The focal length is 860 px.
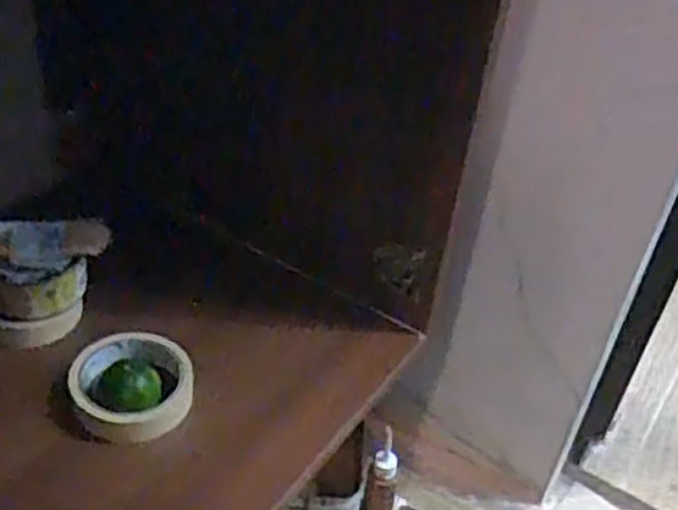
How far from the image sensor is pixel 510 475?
999mm

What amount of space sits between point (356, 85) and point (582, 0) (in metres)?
0.178

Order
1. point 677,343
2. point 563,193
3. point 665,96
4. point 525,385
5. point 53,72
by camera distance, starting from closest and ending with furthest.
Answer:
point 53,72, point 665,96, point 563,193, point 525,385, point 677,343

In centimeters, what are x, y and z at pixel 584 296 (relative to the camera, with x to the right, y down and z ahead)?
(25.1, 4.3, 89.2)

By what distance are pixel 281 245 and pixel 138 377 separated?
20.2 cm

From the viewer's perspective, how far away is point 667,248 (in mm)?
865

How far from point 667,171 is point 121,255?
506 millimetres

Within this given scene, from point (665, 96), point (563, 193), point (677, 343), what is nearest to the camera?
point (665, 96)

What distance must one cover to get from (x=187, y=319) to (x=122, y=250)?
0.089 m

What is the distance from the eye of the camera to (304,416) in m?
0.813

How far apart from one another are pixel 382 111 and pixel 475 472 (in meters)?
0.493

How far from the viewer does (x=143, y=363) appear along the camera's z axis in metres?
0.674

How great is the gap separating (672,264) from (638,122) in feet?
0.621

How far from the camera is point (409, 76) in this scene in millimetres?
659

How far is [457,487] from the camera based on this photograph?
1.012 meters

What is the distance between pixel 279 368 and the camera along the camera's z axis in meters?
0.811

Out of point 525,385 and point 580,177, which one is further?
point 525,385

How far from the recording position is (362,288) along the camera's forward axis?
0.800 meters

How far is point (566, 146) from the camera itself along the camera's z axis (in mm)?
769

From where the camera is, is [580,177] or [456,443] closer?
[580,177]

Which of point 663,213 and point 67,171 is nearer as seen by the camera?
point 67,171

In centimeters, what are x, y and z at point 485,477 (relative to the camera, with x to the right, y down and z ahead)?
(16.9, 25.7, 100.3)

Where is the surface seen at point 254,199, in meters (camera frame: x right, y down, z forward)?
(-0.077, -0.050, 0.776)
